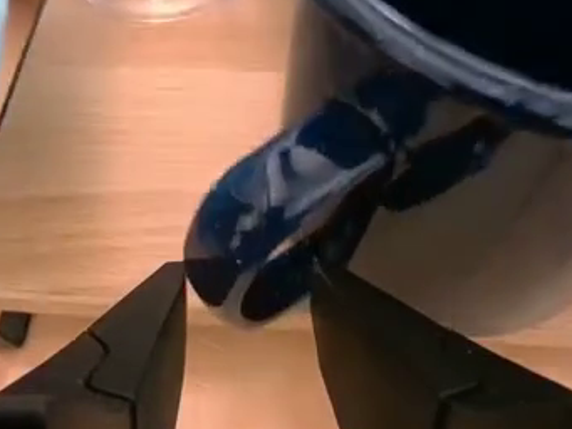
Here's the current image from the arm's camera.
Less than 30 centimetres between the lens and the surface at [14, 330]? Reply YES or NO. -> YES
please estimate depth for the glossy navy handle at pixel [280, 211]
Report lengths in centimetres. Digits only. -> 9.5
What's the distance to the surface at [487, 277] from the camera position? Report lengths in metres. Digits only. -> 0.118
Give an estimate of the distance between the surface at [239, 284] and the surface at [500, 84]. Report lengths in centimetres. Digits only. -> 5.3
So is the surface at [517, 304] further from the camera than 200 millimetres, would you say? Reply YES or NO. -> NO
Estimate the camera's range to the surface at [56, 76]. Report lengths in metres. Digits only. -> 0.183
